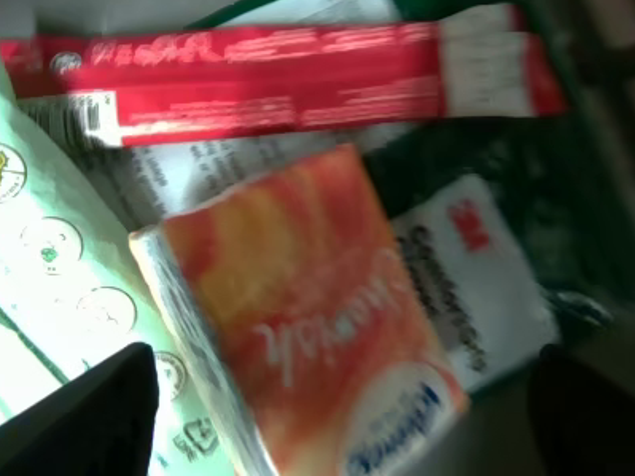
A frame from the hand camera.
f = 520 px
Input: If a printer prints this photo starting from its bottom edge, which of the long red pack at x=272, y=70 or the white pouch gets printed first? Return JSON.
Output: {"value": "the white pouch"}
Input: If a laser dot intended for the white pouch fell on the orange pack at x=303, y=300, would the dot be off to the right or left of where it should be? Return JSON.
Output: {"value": "right"}
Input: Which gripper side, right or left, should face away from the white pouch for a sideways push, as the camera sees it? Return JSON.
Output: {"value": "right"}
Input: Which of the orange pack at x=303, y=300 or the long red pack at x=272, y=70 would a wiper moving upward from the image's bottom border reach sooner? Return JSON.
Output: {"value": "the orange pack"}
